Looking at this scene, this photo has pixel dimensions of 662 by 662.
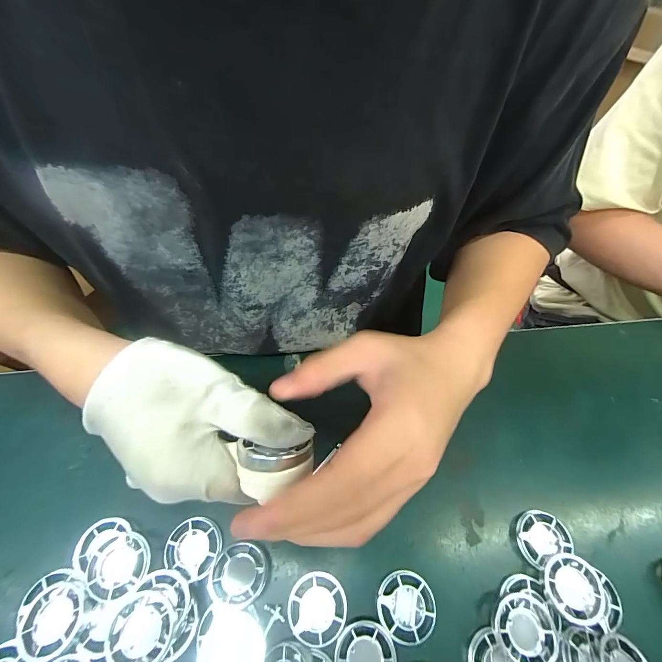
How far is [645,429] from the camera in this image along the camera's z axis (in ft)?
0.987

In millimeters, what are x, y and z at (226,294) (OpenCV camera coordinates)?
(-79, -27, 251)

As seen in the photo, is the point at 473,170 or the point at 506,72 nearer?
the point at 506,72

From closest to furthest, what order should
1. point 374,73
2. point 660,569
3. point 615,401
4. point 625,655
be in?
point 374,73, point 625,655, point 660,569, point 615,401

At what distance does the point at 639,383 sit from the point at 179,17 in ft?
1.474

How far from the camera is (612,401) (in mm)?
318

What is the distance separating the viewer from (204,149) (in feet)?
0.551

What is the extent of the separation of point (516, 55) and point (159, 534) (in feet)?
1.252

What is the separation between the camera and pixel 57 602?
22.0cm

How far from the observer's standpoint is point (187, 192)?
0.618ft

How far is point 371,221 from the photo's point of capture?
0.730 feet

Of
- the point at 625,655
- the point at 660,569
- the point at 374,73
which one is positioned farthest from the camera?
the point at 660,569

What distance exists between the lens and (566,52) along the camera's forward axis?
0.188 meters

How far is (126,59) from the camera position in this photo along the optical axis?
5.56 inches

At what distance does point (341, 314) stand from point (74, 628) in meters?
0.284

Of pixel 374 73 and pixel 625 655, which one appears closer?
pixel 374 73

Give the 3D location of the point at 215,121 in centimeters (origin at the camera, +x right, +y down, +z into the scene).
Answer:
(-5.5, -10.0, 16.0)

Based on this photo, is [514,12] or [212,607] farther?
[212,607]

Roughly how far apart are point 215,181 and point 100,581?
0.265 meters

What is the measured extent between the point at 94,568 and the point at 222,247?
0.230 meters

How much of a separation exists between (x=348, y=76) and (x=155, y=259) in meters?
0.160

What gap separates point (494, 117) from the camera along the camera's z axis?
0.195 meters

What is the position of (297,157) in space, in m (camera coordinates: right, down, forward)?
(-0.017, -0.090, 0.175)
